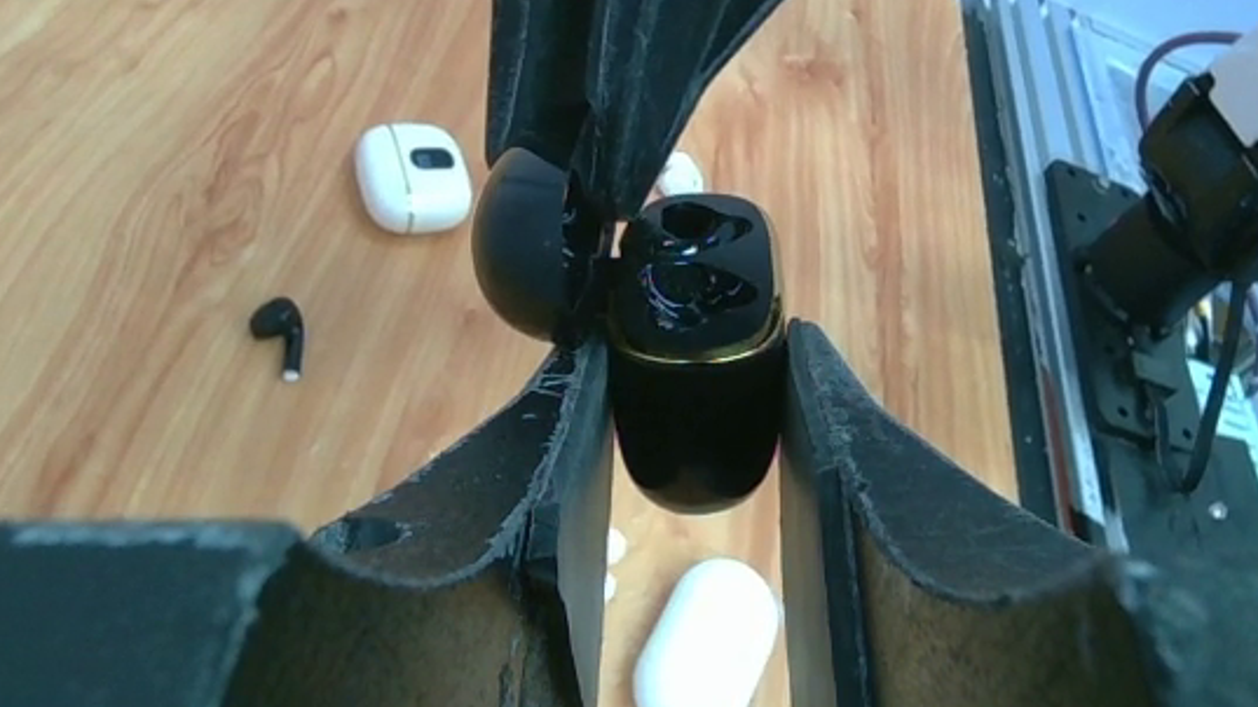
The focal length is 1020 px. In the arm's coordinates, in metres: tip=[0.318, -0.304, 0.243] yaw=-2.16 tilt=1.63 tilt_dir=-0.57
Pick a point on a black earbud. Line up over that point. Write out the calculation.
Black earbud: at (275, 319)
Going straight down, the gripper lands at: (702, 336)
Gap right in the image ≈ -0.091 m
Gap up in the image ≈ 0.136 m
Image right, in the arm's axes = (cos(yaw), sin(yaw)) = (cos(-2.16), sin(-2.16)) = (-0.556, -0.831)
Image up, in the arm's axes = (-sin(yaw), cos(yaw)) = (0.831, -0.556)
Move = gap right · image right + gap up · image up = -0.091 · (-0.556, -0.831) + 0.136 · (0.831, -0.556) = (0.164, 0.000) m
New position = tip + move = (0.318, -0.304) + (0.164, 0.000) = (0.482, -0.304) m
Length of the move = √(0.164² + 0.000²) = 0.164 m
Already lined up (within 0.02 m)? 0.164 ≥ 0.02, so no
